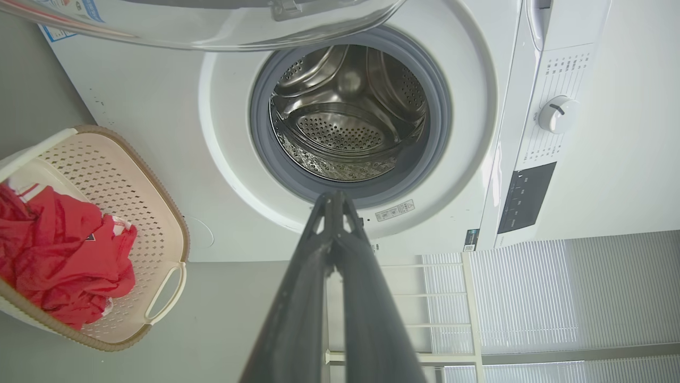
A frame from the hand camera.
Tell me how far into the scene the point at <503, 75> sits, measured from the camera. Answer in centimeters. ~37.6 centimeters.
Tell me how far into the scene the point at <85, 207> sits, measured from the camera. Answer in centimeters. ~41.9 centimeters.
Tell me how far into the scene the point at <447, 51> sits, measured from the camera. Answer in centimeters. ~37.7 centimeters.
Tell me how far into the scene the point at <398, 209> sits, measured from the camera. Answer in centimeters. ~54.6 centimeters.
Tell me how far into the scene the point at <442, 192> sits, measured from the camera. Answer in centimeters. ~50.8 centimeters.
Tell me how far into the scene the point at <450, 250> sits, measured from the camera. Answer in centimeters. ~57.7 centimeters.
